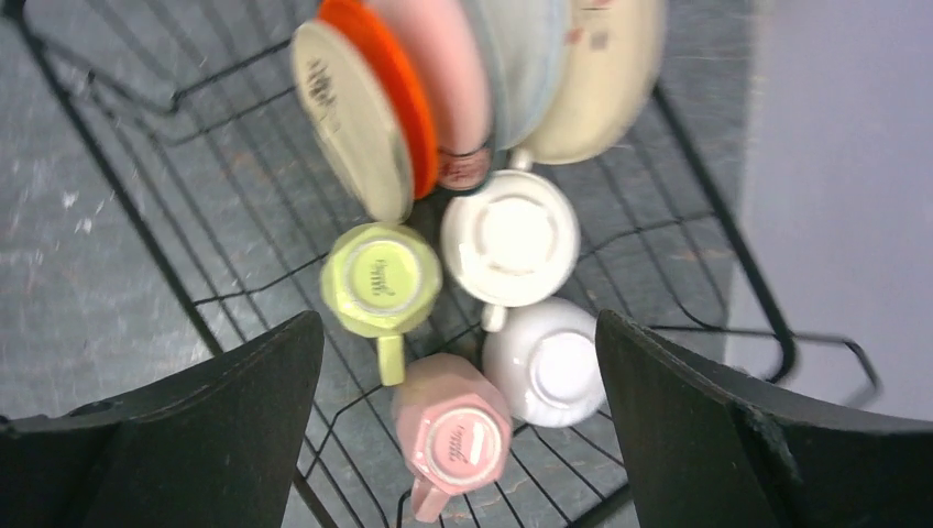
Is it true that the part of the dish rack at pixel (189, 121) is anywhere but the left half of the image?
no
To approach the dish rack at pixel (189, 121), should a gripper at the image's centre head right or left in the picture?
left
